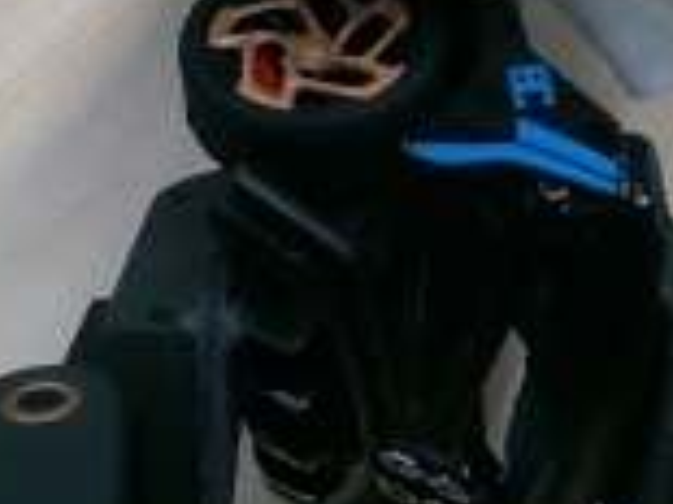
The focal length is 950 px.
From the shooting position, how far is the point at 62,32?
0.174 metres

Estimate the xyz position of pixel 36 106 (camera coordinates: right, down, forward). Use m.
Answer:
(-0.053, -0.026, 0.164)

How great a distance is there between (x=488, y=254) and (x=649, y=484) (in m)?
0.022

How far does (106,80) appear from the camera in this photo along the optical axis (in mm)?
167

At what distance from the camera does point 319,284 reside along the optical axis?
0.260 feet

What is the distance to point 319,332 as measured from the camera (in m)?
0.083

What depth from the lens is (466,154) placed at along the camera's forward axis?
2.86 inches

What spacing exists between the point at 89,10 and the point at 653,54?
0.421 feet

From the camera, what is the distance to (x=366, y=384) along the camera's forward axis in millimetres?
84

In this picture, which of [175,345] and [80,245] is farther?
[80,245]

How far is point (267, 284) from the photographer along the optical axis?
0.083 meters

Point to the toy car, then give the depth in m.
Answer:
[414,228], 0.078 m

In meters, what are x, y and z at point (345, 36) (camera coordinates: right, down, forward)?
(0.001, -0.017, 0.071)

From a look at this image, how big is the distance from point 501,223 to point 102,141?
3.92 inches

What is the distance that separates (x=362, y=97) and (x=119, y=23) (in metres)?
0.117

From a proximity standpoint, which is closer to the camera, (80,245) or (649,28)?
(649,28)

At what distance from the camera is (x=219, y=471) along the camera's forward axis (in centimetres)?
7.5
